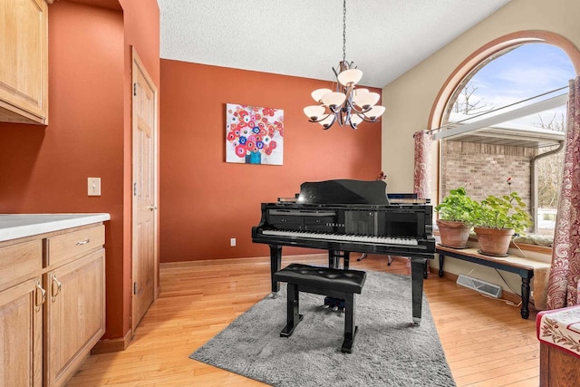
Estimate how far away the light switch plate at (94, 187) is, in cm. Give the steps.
Edges: (94, 177), (94, 196)
True span ~ 12.7 cm
Span in the image = 196 - 177 = 19 px
Focal length ~ 260 px
Depth = focal length * true span / span in the image = 260 * 12.7 / 19 = 173.8 cm
